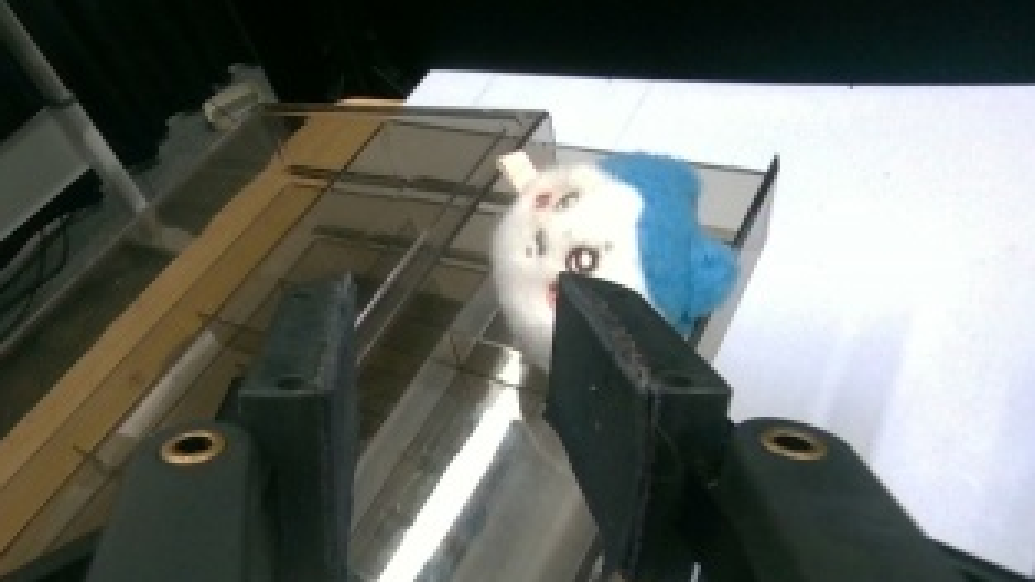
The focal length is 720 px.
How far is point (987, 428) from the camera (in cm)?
23.2
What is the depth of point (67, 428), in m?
0.251
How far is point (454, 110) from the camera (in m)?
0.244
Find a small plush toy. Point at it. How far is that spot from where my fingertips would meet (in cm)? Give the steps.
Where the fingertips would meet: at (448, 353), depth: about 10.8 cm
Small plush toy: at (600, 219), depth: about 17.4 cm
Ahead = object depth - fingertip depth = 17.4 - 10.8 = 6.6 cm
Right of the fingertips: about 4.0 cm
Down from the fingertips: about -3.5 cm
Total distance = sqrt(ahead^2 + right^2 + down^2) = sqrt(6.6^2 + 4.0^2 + (-3.5)^2) = 8.5 cm
